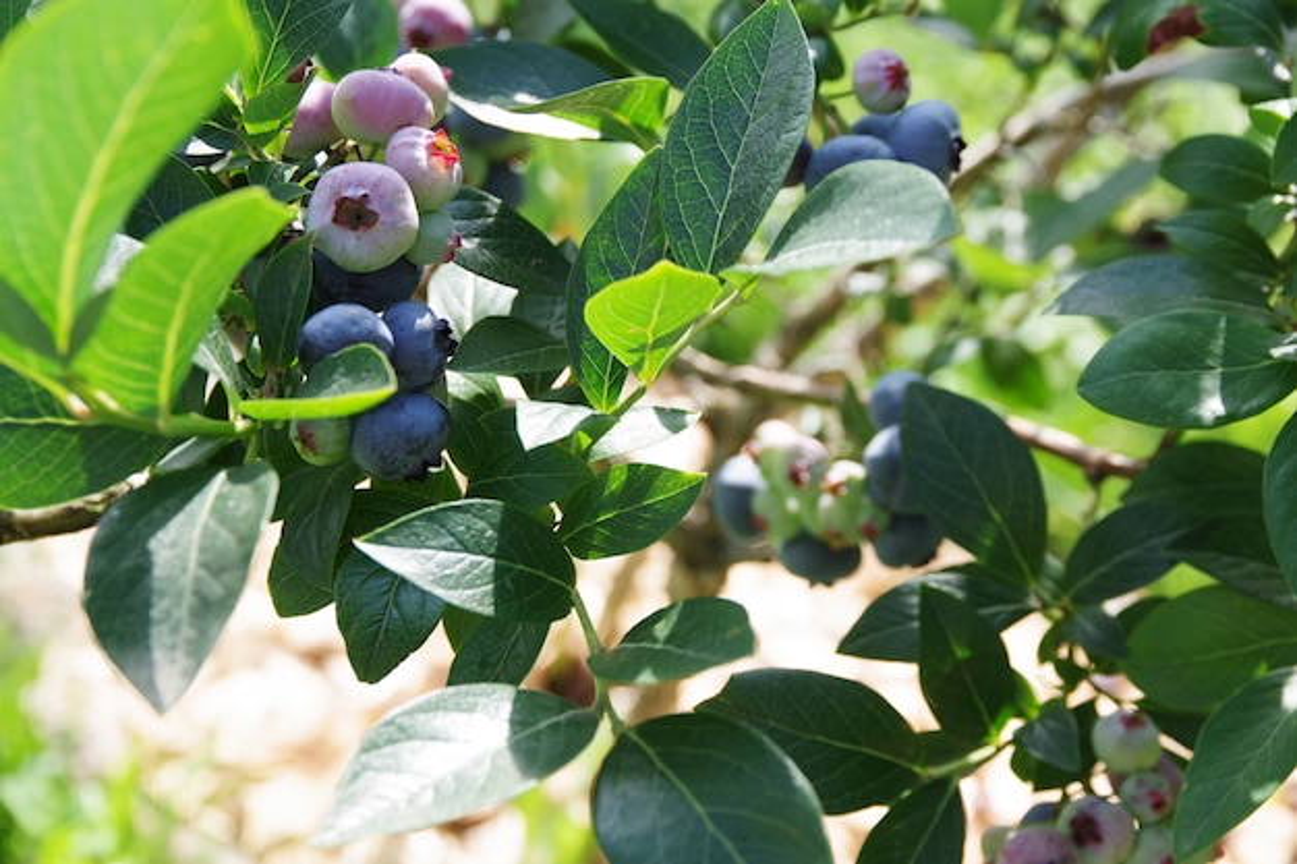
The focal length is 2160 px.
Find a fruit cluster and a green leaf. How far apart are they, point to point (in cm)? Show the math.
Fruit cluster: pixel (380, 245), depth ≈ 27.4 cm
Green leaf: pixel (454, 759), depth ≈ 25.3 cm
Gap in the image plane ≈ 6.3 cm
Depth gap = 27.4 - 25.3 = 2.1 cm
Total distance = √(gap in the image plane² + depth gap²) = √(6.3² + 2.1²) = 6.6 cm
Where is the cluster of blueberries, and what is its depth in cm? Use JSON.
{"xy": [827, 496], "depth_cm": 43.4}
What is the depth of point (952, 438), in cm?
37.5
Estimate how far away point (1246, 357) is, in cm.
32.0
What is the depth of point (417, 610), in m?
0.285
